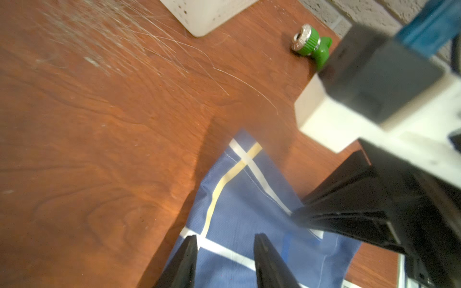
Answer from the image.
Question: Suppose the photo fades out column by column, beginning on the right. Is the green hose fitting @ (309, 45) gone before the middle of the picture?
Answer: yes

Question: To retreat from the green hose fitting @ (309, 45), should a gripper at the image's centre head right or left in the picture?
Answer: left

